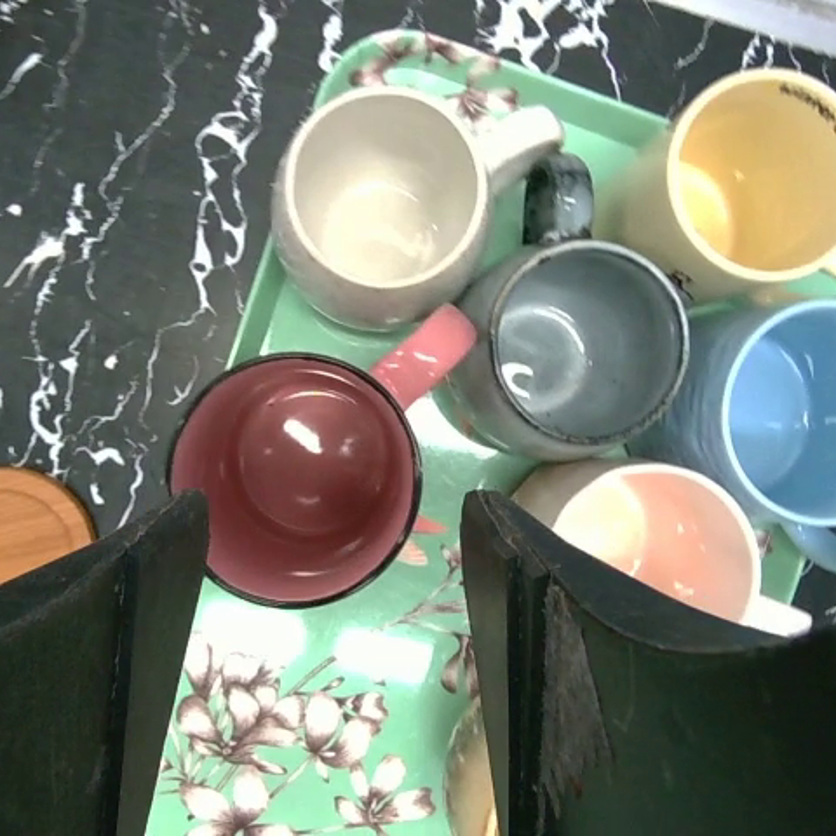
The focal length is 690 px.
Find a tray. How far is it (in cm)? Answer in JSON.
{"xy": [267, 279], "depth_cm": 33.4}
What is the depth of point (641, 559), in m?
0.346
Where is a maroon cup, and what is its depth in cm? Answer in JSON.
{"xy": [295, 479], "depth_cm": 25.8}
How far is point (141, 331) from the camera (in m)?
0.348
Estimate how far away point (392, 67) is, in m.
0.344
